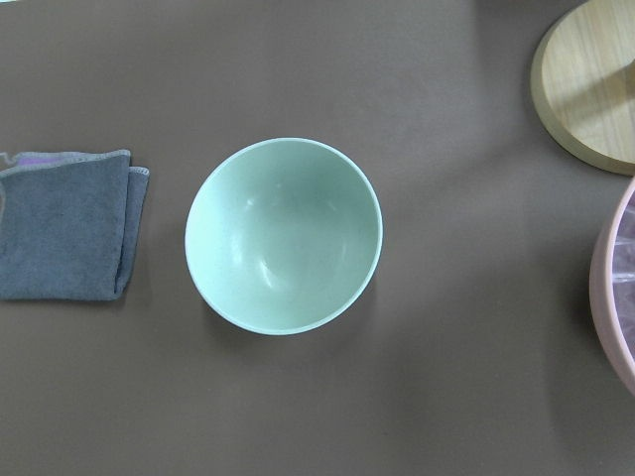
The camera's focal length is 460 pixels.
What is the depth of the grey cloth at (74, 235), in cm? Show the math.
Physical span: about 12.9 cm
Opposite edges: (74, 152), (74, 299)
Span in pixels = 299 - 152 = 147 px
Depth = focal length * physical span / span in pixels = 460 * 12.9 / 147 = 40.4 cm
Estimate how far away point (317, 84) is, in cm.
39.0
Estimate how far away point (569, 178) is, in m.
0.342
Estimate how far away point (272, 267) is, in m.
0.353
